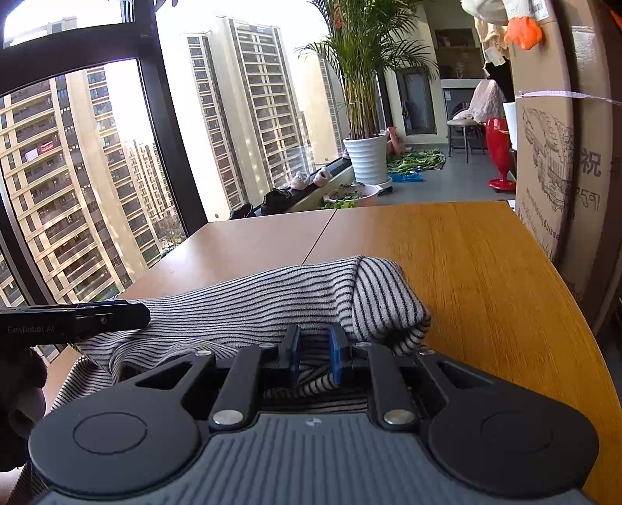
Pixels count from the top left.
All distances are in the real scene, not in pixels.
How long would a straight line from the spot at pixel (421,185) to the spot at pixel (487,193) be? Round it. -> 0.54 m
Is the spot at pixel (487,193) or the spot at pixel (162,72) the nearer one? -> The spot at pixel (162,72)
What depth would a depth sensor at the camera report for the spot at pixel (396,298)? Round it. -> 0.13 m
